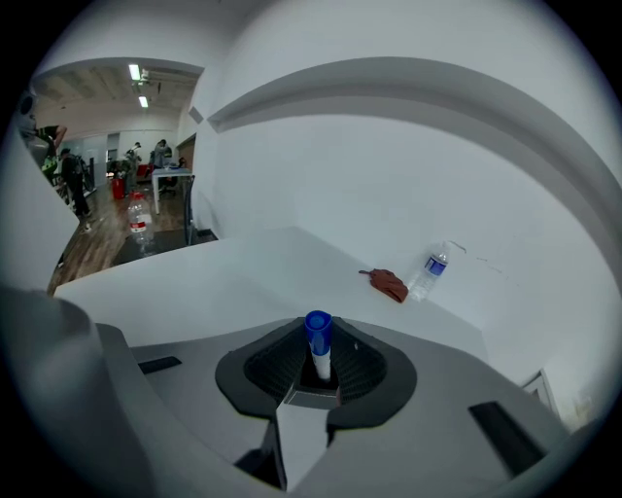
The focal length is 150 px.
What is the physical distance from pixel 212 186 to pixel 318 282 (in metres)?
1.75

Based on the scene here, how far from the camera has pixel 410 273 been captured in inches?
18.69

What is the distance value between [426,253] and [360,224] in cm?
26.3

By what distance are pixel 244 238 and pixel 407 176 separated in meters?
0.62

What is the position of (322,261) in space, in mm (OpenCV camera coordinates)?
(29, 51, 531)

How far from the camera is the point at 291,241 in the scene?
1.971 ft

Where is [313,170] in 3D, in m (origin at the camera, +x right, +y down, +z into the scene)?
(-0.004, -0.348, 0.621)

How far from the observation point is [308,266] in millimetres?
480

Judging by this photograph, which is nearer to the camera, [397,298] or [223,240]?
[397,298]

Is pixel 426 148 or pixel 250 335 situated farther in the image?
pixel 426 148

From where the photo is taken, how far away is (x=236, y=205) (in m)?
1.14

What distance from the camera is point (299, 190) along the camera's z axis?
0.70 m

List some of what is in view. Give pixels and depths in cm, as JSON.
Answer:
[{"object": "blue cap", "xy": [318, 338], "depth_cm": 9.8}, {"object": "bottle", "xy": [430, 270], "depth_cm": 39.4}]

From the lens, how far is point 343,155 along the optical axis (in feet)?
1.71

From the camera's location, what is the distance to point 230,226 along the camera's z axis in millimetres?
1310

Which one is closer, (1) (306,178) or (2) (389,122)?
(2) (389,122)

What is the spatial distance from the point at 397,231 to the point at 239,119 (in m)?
1.39

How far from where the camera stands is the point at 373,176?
1.562ft
